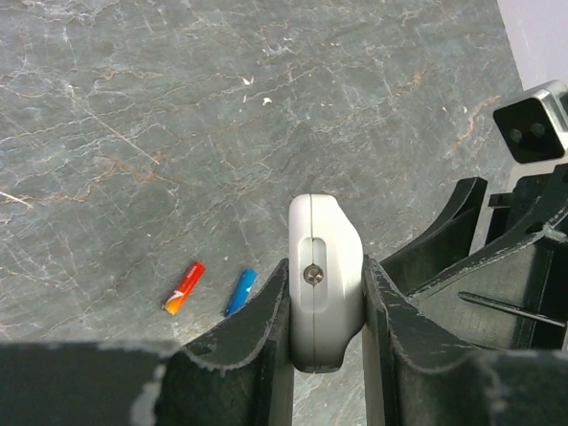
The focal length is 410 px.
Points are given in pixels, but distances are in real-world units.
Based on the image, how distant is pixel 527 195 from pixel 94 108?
30.4 cm

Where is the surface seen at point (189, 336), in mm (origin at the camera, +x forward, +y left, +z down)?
(327, 72, 95)

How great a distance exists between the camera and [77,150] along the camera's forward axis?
314mm

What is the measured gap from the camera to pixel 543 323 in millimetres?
177

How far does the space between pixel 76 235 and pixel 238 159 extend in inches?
5.52

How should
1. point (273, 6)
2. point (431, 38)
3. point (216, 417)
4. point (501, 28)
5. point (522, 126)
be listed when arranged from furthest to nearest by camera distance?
point (501, 28)
point (431, 38)
point (273, 6)
point (522, 126)
point (216, 417)

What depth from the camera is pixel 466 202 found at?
0.245m

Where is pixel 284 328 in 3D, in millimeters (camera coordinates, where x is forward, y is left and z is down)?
(97, 0, 27)

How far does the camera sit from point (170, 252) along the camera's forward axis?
33.2cm

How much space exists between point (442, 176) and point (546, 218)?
0.344 m

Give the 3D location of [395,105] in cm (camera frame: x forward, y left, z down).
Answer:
(48.5, -13.4, -13.0)

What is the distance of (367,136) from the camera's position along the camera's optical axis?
45.4 centimetres

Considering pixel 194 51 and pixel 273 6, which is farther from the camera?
pixel 273 6

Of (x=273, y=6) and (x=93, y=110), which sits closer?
(x=93, y=110)

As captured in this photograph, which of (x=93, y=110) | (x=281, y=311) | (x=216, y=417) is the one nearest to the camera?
(x=216, y=417)

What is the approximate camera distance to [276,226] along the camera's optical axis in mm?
380

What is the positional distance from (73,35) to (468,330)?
33.7 centimetres

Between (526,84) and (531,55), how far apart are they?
5.0cm

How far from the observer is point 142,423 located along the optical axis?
0.035 meters

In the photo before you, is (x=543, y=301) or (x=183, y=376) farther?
(x=543, y=301)

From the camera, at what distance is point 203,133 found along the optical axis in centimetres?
36.3

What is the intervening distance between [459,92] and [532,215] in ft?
1.410

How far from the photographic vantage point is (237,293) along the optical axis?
0.347 m
